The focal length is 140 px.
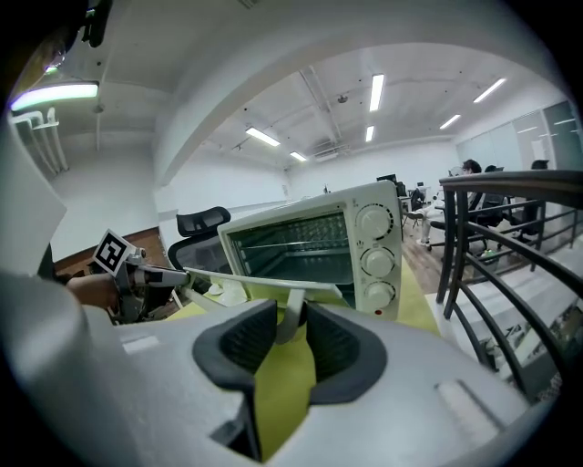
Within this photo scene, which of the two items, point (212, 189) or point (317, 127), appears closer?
point (212, 189)

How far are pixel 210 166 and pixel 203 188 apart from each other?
65.8 centimetres

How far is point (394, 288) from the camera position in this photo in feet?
0.621

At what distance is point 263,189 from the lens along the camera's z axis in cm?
478.2

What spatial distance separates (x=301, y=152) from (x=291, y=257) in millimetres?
5909

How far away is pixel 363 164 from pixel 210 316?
6413mm

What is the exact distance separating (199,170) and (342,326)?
3.797m

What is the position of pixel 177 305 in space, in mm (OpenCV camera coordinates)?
(-2010, 1275, 1815)

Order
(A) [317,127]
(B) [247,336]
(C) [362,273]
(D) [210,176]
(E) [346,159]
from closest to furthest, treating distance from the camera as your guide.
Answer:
(B) [247,336], (C) [362,273], (D) [210,176], (A) [317,127], (E) [346,159]

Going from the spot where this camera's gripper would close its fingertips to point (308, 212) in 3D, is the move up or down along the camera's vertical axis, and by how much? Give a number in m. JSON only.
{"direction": "up", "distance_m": 0.086}

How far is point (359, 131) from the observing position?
13.937 feet

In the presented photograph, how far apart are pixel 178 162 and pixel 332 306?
2502 mm

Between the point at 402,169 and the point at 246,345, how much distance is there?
6.589 m

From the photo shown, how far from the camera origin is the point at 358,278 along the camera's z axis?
0.217 metres

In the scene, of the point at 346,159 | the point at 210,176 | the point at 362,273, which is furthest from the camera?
the point at 346,159

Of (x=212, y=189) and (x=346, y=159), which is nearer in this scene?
(x=212, y=189)

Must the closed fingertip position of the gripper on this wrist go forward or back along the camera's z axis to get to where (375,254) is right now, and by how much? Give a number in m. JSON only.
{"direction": "forward", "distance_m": 0.082}

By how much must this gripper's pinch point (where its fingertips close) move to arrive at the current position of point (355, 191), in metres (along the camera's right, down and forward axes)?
(0.099, -0.112, 0.078)

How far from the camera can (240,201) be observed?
3.861 metres

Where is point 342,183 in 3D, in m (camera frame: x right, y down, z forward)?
(2.115, -2.055, 5.488)

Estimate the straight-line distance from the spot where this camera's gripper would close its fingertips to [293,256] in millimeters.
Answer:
441

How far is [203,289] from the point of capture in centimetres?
64.3

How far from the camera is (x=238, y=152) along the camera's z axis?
12.105 ft

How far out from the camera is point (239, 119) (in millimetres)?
2515

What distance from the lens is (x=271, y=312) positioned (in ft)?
0.307

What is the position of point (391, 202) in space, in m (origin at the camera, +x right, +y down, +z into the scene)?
(0.137, -0.040, 0.164)
